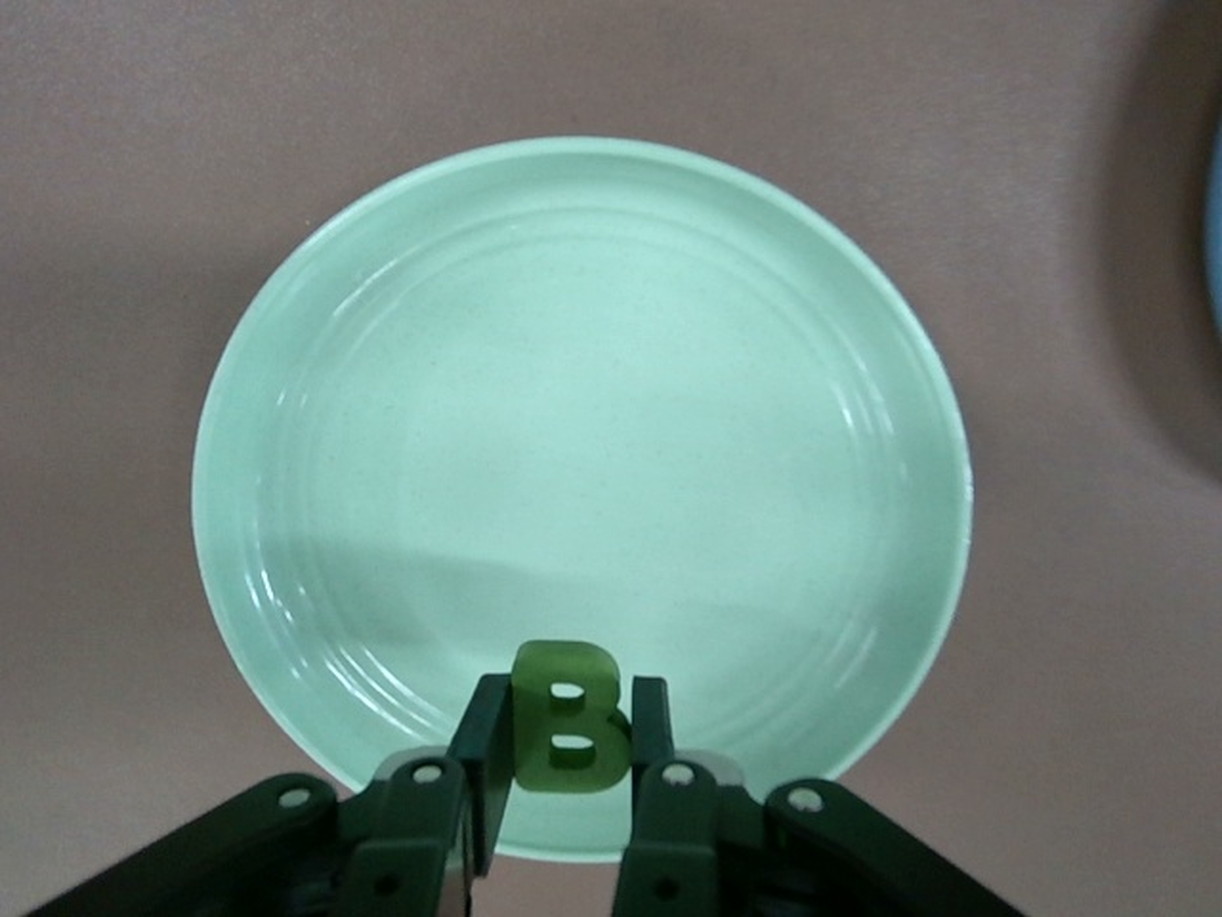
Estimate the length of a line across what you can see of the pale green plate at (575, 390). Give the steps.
Physical size ≈ 18.9 cm
Edge pixels: (196, 458), (969, 469)
Size in the image = √((969 - 196)² + (469 - 458)²) = 773 px
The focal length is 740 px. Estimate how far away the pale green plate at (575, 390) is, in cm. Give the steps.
Depth = focal length × physical size / size in the image = 740 × 18.9 / 773 = 18.1 cm
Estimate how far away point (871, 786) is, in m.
0.24
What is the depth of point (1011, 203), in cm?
18.8
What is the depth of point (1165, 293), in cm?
19.4
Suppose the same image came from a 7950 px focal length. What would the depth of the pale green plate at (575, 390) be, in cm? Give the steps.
Depth = focal length × physical size / size in the image = 7950 × 18.9 / 773 = 194.4 cm
